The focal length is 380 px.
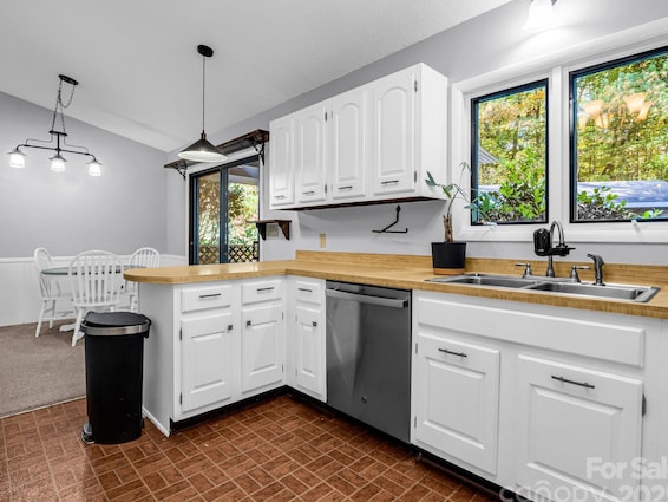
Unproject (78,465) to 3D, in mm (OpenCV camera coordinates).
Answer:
(-1267, 1064, 1900)

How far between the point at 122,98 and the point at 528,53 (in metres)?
4.23

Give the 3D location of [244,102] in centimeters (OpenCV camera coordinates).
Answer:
(-93, -154, 391)

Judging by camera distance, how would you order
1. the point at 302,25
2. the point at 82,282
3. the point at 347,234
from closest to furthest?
the point at 302,25, the point at 347,234, the point at 82,282

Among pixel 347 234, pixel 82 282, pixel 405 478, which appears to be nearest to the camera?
pixel 405 478

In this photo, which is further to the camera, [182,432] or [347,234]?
[347,234]

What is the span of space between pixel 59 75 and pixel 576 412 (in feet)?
17.4

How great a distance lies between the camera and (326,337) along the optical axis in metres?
2.39

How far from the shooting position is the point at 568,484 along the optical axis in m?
1.45

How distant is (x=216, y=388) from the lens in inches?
92.2

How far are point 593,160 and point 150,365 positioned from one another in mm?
2815

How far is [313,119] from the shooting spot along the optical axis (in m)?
2.87

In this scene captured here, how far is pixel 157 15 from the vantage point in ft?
9.19

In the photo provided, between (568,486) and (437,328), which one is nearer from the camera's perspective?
(568,486)

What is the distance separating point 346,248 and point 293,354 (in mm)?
989

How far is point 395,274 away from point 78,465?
6.27 feet

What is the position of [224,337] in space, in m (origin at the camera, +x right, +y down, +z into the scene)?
(-0.68, 0.53, 2.37)

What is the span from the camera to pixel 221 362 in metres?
2.36

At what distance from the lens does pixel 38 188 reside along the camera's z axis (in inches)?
194

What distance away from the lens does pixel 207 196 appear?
516cm

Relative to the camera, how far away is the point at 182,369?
2194 millimetres

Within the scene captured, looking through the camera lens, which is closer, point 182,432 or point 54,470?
point 54,470

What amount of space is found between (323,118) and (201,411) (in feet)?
6.98
